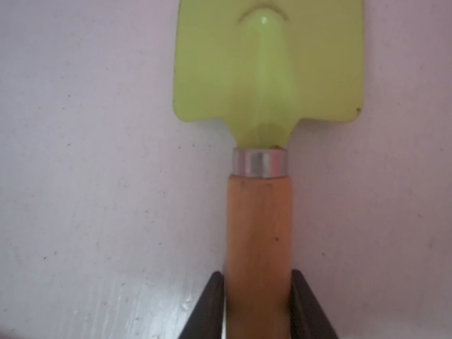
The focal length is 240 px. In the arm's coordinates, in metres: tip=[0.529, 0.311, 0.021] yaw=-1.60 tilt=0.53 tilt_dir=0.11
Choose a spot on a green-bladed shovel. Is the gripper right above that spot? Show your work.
Green-bladed shovel: pixel (268, 45)
Spot straight below the gripper: (255, 285)
Gap right in the picture: about 0.005 m
Gap up in the picture: about 0.081 m
Picture right, in the arm's axes = (cos(yaw), sin(yaw)) = (cos(-1.60), sin(-1.60)) = (-0.029, -1.000)
Picture up, in the arm's axes = (-sin(yaw), cos(yaw)) = (1.000, -0.029)
Move = gap right * picture right + gap up * picture up = 0.005 * (-0.029, -1.000) + 0.081 * (1.000, -0.029) = (0.081, -0.007) m
Target = tip + move = (0.529, 0.311) + (0.081, -0.007) = (0.610, 0.304) m
Distance to move = sqrt(0.081^2 + (-0.007)^2) = 0.081 m
Lined up (within 0.02 m)? 0.081 >= 0.02, so no
